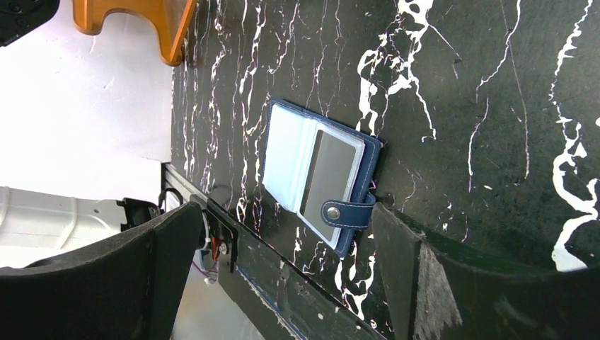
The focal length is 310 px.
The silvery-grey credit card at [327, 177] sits 12 centimetres from the gripper's fingertips.
